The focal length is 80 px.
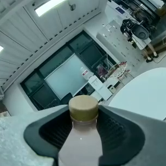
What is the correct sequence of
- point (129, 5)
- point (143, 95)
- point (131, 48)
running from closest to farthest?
point (143, 95) → point (131, 48) → point (129, 5)

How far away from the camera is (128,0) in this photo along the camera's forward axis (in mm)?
3080

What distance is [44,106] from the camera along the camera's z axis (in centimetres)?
327.6

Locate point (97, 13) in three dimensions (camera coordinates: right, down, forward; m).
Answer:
(0.645, -3.061, 2.819)

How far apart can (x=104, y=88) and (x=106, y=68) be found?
3.375 ft

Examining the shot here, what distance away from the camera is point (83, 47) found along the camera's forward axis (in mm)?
3181

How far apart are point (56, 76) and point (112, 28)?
9.259ft

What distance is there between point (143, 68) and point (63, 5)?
3061mm

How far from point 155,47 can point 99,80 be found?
207.8 centimetres

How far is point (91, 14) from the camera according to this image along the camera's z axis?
2.78m

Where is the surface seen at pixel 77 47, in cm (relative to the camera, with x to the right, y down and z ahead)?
(-23.0, -150.4, 326.4)

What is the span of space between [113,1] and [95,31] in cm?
237.5

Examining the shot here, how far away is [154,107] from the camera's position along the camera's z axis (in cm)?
31.1

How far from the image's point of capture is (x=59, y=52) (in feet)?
10.68

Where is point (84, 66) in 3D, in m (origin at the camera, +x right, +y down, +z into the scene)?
(0.074, -0.659, 3.239)

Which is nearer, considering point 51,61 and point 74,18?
point 74,18

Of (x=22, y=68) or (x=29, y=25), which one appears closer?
(x=29, y=25)

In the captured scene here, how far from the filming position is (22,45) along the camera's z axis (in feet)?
6.60

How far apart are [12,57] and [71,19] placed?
247.1 cm

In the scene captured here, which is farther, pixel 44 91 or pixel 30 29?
pixel 44 91

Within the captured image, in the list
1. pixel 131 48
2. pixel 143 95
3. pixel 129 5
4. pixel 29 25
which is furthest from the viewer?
pixel 129 5

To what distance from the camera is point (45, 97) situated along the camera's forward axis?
325.9cm

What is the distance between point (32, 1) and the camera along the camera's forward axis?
1.08 meters
